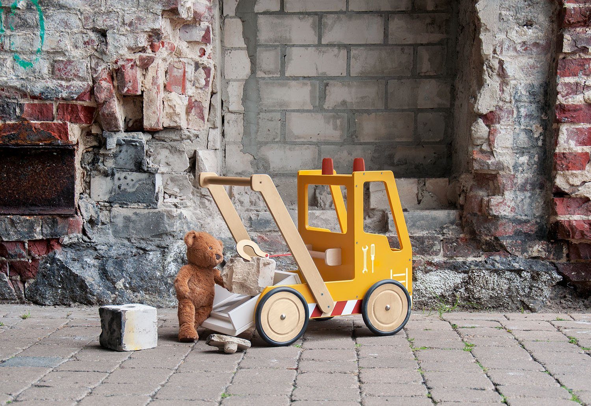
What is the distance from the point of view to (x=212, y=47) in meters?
4.30

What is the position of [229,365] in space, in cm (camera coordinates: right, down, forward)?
(-29, 71, 274)

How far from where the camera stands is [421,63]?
15.1 ft

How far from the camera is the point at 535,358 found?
112 inches

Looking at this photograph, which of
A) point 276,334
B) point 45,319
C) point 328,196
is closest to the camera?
point 276,334

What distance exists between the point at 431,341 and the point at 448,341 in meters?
0.08

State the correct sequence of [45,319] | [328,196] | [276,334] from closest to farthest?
[276,334] < [45,319] < [328,196]

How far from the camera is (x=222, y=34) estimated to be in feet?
15.1

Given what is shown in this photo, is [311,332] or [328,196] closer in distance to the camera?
[311,332]

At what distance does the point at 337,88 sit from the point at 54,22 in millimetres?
1990

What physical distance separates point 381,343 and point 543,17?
2321mm

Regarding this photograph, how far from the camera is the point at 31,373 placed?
8.52 ft

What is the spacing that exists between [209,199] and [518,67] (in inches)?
86.4

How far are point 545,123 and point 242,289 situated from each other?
2.26m

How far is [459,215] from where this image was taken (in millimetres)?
4262

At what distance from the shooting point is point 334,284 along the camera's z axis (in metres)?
3.16

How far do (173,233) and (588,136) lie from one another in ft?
8.77

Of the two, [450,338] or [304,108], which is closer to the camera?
[450,338]

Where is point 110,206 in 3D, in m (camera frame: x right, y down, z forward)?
(-1.21, 0.02, 4.07)

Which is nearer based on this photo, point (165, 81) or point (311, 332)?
point (311, 332)

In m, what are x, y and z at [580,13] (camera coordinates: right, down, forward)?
(1.73, -1.15, 3.79)

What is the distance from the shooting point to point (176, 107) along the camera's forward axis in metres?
4.11

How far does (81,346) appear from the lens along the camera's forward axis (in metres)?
3.05
